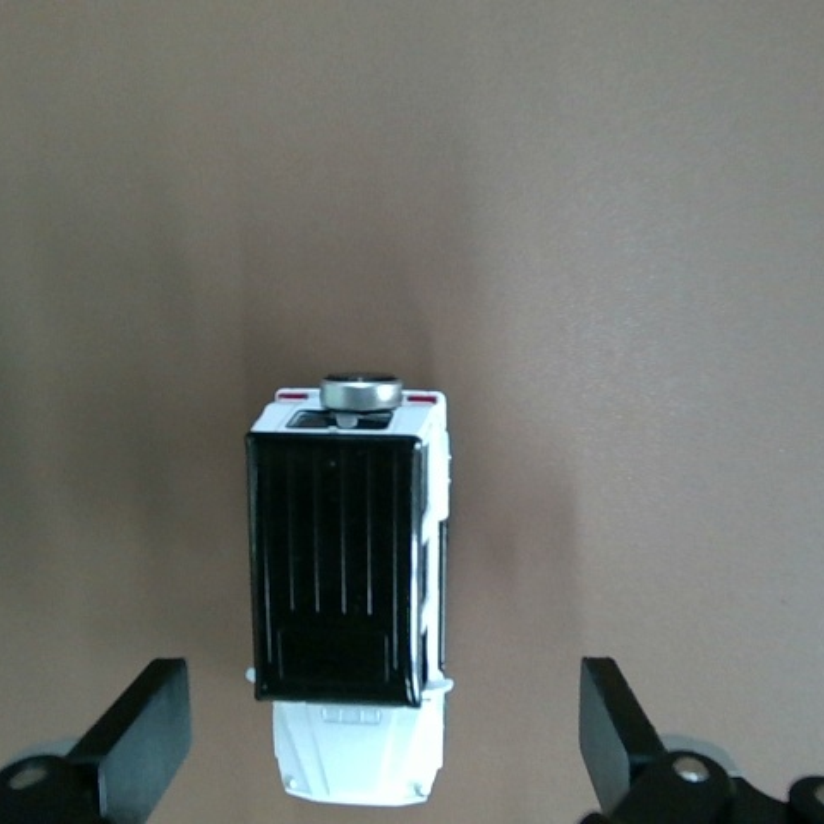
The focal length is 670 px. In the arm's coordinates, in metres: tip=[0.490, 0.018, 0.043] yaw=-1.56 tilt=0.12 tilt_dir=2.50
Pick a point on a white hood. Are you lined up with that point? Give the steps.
White hood: pixel (354, 756)
Going straight down, the gripper lands at: (385, 671)
Gap right in the image ≈ -0.009 m
Gap up in the image ≈ -0.026 m
Image right, in the arm's axes = (cos(yaw), sin(yaw)) = (cos(-1.56), sin(-1.56)) = (0.011, -1.000)
Image up, in the arm's axes = (-sin(yaw), cos(yaw)) = (1.000, 0.011)
Move = gap right × image right + gap up × image up = -0.009 × (0.011, -1.000) + (-0.026) × (1.000, 0.011) = (-0.026, 0.009) m
Goal = tip + move = (0.490, 0.018) + (-0.026, 0.009) = (0.464, 0.027) m
Distance to move = √((-0.026)² + 0.009²) = 0.028 m
Lined up (within 0.02 m)? 0.028 ≥ 0.02, so no
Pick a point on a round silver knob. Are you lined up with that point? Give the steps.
Round silver knob: pixel (361, 395)
Going straight down, the gripper lands at: (385, 671)
Gap right in the image ≈ -0.005 m
Gap up in the image ≈ 0.067 m
Image right, in the arm's axes = (cos(yaw), sin(yaw)) = (cos(-1.56), sin(-1.56)) = (0.011, -1.000)
Image up, in the arm's axes = (-sin(yaw), cos(yaw)) = (1.000, 0.011)
Move = gap right × image right + gap up × image up = -0.005 × (0.011, -1.000) + 0.067 × (1.000, 0.011) = (0.067, 0.006) m
Goal = tip + move = (0.490, 0.018) + (0.067, 0.006) = (0.557, 0.024) m
Distance to move = √(0.067² + 0.006²) = 0.067 m
Lined up (within 0.02 m)? 0.067 ≥ 0.02, so no
